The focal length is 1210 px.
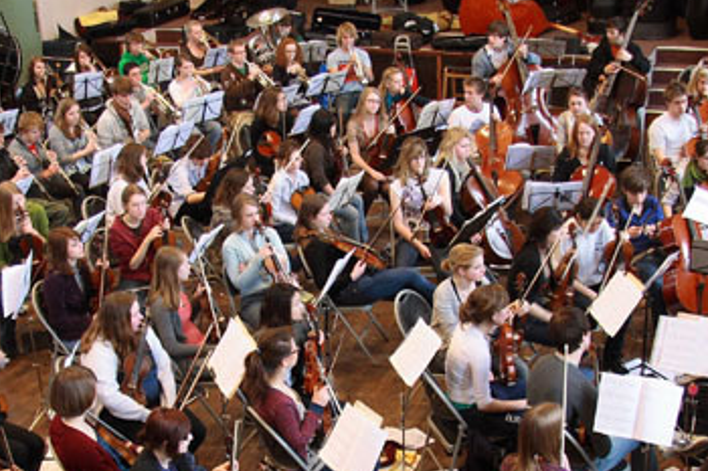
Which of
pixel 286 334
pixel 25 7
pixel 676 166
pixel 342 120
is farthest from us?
pixel 25 7

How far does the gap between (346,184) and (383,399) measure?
5.02 feet

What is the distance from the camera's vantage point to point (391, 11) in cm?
1667

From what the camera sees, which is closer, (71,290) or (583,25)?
(71,290)

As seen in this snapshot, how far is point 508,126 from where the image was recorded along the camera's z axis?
10.1 meters

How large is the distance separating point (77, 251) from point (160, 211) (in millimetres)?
985

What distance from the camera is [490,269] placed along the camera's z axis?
26.1 feet

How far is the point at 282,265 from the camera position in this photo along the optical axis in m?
7.27

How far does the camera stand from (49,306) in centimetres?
701

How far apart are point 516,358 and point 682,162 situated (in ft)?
11.1

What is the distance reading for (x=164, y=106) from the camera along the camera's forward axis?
34.9 feet

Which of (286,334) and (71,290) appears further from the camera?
(71,290)

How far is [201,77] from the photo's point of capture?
1171 centimetres

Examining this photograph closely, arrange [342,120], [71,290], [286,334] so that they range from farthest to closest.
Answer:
[342,120] → [71,290] → [286,334]

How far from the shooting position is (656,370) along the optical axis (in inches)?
240

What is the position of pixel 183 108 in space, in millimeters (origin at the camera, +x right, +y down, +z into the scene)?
(-1412, -1044, 10057)

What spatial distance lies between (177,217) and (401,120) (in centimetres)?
224

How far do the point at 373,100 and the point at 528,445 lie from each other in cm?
502

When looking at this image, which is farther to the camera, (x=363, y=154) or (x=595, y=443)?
(x=363, y=154)

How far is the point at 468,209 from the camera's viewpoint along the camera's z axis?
8620mm

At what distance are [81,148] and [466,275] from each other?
4.53 meters

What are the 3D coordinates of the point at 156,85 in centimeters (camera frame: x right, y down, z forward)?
(-185, -139, 1144)

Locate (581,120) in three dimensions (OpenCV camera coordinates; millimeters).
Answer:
(1622, -813, 8819)
